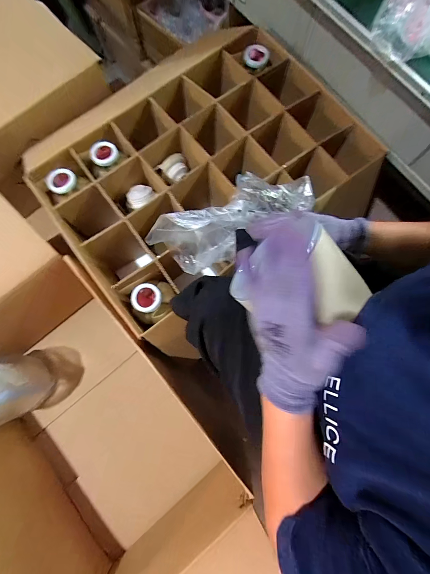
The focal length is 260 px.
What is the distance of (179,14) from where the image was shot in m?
1.200

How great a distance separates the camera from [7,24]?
76.6 cm

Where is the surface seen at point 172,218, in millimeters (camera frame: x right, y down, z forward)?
(-71, -114, 432)

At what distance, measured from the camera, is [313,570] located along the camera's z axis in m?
0.226

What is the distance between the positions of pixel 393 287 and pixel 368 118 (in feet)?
1.609

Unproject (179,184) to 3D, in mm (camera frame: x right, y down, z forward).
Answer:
(-82, -238, 605)

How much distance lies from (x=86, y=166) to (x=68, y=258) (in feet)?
0.798

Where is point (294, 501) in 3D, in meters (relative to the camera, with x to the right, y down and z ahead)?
(0.082, 0.222, 0.269)

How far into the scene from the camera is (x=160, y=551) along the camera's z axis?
0.568 m

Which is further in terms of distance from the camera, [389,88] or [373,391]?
[389,88]

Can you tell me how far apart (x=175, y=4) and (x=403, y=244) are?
1638 millimetres

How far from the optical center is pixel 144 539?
67.4cm

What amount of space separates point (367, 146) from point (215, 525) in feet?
2.851

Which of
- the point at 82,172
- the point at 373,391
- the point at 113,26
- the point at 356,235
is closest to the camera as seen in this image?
the point at 373,391

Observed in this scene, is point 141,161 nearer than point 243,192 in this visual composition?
No

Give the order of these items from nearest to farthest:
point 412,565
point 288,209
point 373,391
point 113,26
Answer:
point 412,565 < point 373,391 < point 288,209 < point 113,26

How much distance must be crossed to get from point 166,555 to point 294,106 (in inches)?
40.16

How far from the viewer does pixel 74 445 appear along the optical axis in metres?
0.752

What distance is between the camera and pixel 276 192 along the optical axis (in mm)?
506

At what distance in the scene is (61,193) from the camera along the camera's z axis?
0.591 metres

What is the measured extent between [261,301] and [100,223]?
1.901 ft

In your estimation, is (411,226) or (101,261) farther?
(101,261)

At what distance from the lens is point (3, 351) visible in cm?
72.4
